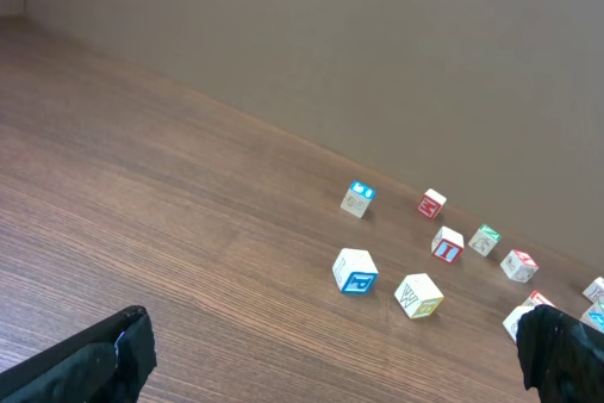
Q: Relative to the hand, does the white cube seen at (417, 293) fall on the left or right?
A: right
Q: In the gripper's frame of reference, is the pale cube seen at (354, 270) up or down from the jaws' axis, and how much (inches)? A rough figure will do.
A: down by 6
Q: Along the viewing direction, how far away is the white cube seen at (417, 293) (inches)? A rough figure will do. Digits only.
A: 14
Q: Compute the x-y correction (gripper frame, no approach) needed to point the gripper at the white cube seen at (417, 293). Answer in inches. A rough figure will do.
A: right by 3, down by 7
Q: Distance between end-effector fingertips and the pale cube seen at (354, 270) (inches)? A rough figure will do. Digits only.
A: 10
